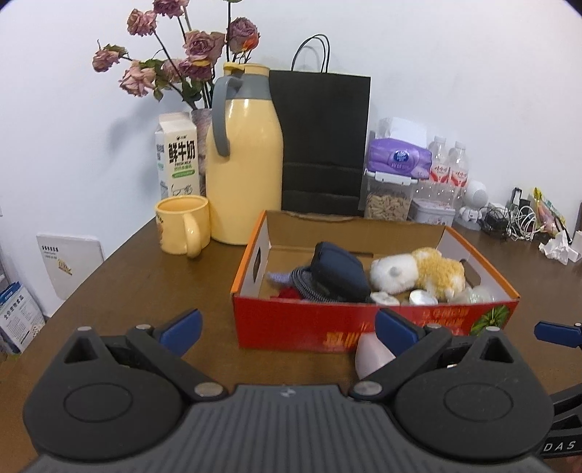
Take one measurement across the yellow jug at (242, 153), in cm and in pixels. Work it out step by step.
True size ≈ 13.3 cm
Opposite edges: (205, 152), (283, 155)
Size in the image = √((283 - 205)² + (155 - 152)²) = 78 px
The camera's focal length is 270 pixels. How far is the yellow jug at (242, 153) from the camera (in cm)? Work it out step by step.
Distance = focal length × true size / size in the image = 270 × 13.3 / 78 = 46.0 cm
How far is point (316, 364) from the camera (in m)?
0.25
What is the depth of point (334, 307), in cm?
23.0
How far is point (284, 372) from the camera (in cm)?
24.2
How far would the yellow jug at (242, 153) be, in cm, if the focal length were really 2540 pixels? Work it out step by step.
Distance = focal length × true size / size in the image = 2540 × 13.3 / 78 = 433.1 cm
